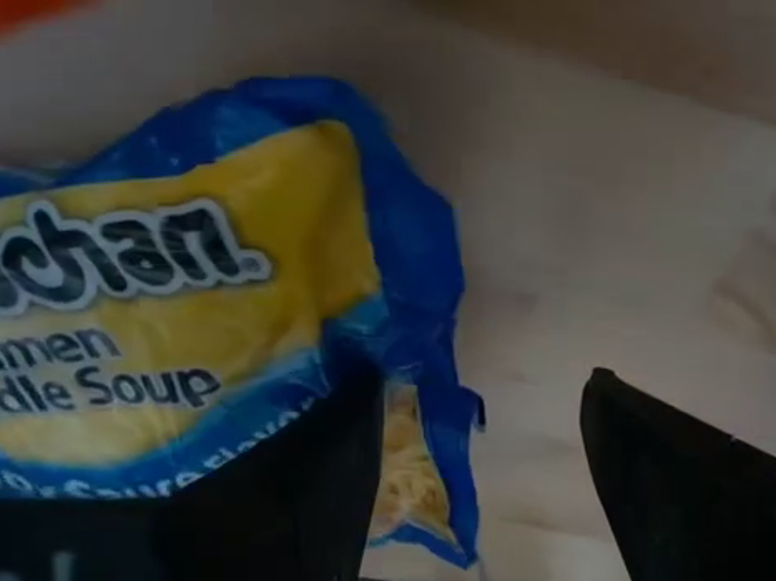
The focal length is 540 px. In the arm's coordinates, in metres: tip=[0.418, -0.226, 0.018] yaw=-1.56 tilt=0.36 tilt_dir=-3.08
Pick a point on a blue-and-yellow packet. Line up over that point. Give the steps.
Blue-and-yellow packet: pixel (401, 359)
Going straight down, the gripper lands at: (479, 316)
Gap right in the image ≈ -0.017 m
Gap up in the image ≈ 0.013 m (measured in the arm's xy plane; from this camera angle, the point appears below the landing spot)
Image right, in the arm's axes = (cos(yaw), sin(yaw)) = (cos(-1.56), sin(-1.56)) = (0.011, -1.000)
Image up, in the arm's axes = (-sin(yaw), cos(yaw)) = (1.000, 0.011)
Move = gap right × image right + gap up × image up = -0.017 × (0.011, -1.000) + 0.013 × (1.000, 0.011) = (0.013, 0.017) m
Goal = tip + move = (0.418, -0.226) + (0.013, 0.017) = (0.431, -0.209) m
Distance to move = √(0.013² + 0.017²) = 0.021 m
Lined up before moving (within 0.02 m)? 0.021 ≥ 0.02, so no
